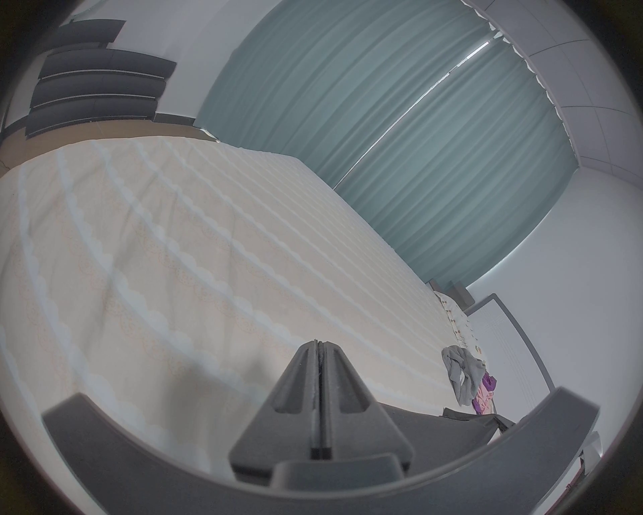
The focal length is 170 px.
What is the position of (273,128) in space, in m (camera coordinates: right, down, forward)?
(-0.412, -1.125, 1.263)

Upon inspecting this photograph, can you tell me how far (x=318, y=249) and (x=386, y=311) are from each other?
25.2 centimetres

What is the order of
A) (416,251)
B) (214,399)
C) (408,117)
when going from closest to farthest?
(214,399)
(408,117)
(416,251)

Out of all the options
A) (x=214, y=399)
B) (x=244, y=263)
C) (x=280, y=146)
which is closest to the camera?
(x=214, y=399)

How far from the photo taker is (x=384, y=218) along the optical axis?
141.5 centimetres

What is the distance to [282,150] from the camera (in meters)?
1.333

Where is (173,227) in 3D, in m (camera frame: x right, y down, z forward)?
(-0.195, -0.040, 0.186)

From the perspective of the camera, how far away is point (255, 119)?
1254 mm

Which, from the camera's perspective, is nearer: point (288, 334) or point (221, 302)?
point (221, 302)

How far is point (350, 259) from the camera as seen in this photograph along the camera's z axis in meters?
0.509

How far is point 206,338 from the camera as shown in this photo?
0.464 feet

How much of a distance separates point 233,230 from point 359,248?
48.0 cm

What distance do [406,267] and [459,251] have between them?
0.826 meters

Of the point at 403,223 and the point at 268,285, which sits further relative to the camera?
the point at 403,223

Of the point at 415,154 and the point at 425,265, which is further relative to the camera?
the point at 425,265

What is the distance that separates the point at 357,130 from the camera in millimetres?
1157

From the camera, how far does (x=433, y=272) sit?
1576 millimetres

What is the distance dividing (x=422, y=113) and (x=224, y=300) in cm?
166.5

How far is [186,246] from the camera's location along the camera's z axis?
18.6cm

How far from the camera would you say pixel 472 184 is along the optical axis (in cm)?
110.7

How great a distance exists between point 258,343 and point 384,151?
1.482m

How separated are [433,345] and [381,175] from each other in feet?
4.043

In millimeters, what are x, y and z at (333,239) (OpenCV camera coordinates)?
(36, -57, 524)
